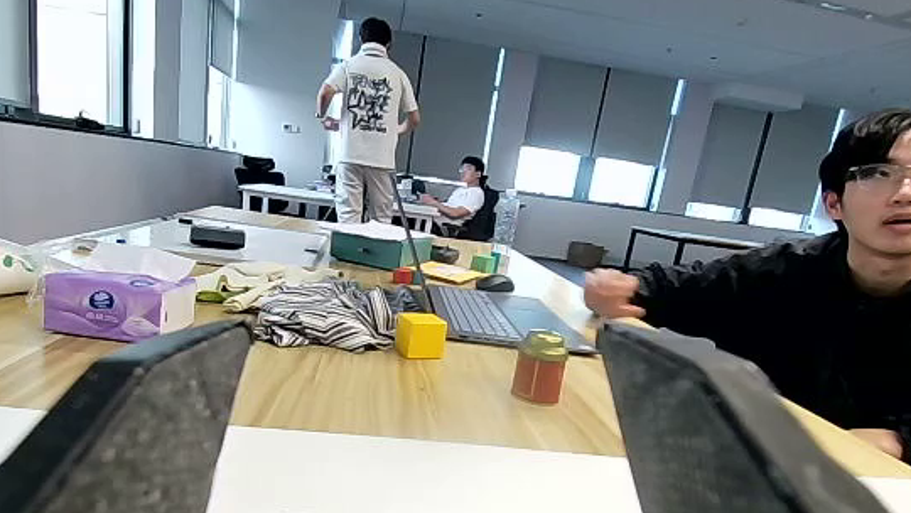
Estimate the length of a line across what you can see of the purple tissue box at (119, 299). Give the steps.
Real span ≈ 6.9 cm
Endpoints: (116, 340), (121, 274)
Span in the image = √((121 − 116)² + (340 − 274)²) = 66 px
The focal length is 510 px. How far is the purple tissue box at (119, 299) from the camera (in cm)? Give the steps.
Depth = focal length × real span / span in the image = 510 × 6.9 / 66 = 53.3 cm
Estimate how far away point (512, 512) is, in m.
0.327
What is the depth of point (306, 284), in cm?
69.1
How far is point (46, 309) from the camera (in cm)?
52.6
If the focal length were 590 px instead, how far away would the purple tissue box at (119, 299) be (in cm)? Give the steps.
Depth = focal length × real span / span in the image = 590 × 6.9 / 66 = 61.7 cm
